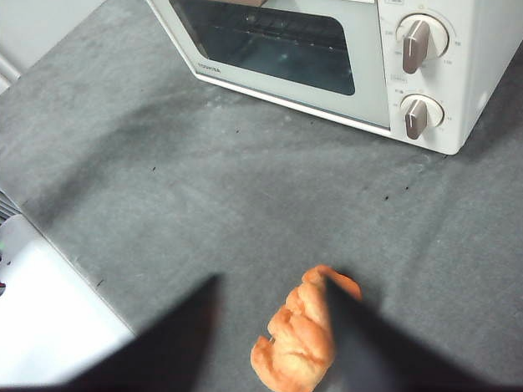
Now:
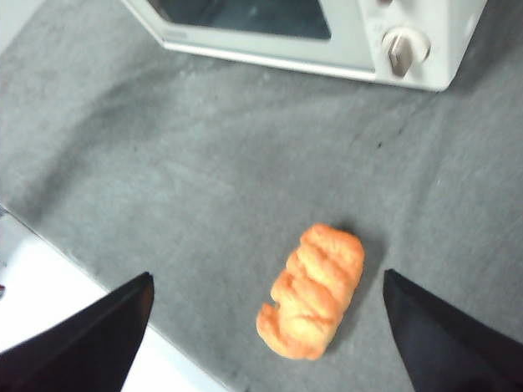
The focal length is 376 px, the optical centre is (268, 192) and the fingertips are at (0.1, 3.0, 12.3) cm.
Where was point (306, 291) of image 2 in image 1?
[302, 329]
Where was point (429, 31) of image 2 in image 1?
[446, 100]
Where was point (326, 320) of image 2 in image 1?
[318, 360]
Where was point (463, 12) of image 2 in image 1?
[478, 88]
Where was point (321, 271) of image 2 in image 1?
[319, 311]
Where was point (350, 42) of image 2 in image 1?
[371, 100]
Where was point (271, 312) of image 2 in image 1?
[265, 345]
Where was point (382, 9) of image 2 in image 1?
[405, 76]
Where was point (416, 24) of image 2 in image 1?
[435, 93]
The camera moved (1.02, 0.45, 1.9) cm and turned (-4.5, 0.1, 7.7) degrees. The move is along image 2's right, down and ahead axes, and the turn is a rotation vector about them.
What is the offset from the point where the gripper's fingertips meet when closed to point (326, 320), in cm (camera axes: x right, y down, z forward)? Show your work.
Match in image 1: (318, 360)
Lens distortion: small
Corrected for the turn = (318, 360) rotated by (4.5, -0.1, -7.7) degrees = (335, 318)
Parallax in x = 335 - 326 = 9 px, too small to triangulate
Depth by eye ≈ 28.0 cm
Right of the camera = (x - centre x) * depth / focal length = (326 - 268) * 28.0 / 376 = 4.3 cm
Down from the camera = (y - centre y) * depth / focal length = (320 - 192) * 28.0 / 376 = 9.5 cm
Offset = (right, down, depth) - fingertips = (4.3, 9.5, 28.0) - (0.1, 3.0, 12.3) = (4.2, 6.5, 15.7) cm
Between the fingers? no
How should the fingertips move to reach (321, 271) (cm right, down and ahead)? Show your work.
Match in image 1: (319, 311)
Lens distortion: small
Corrected for the turn = (319, 311) rotated by (4.5, -0.1, -7.7) degrees = (330, 272)
Parallax in x = 330 - 321 = 9 px, too small to triangulate
Depth by eye ≈ 28.4 cm
Right of the camera = (x - centre x) * depth / focal length = (321 - 268) * 28.4 / 376 = 4.0 cm
Down from the camera = (y - centre y) * depth / focal length = (271 - 192) * 28.4 / 376 = 6.0 cm
Offset = (right, down, depth) - fingertips = (4.0, 6.0, 28.4) - (0.1, 3.0, 12.3) = (3.9, 3.0, 16.1) cm
Between the fingers? no
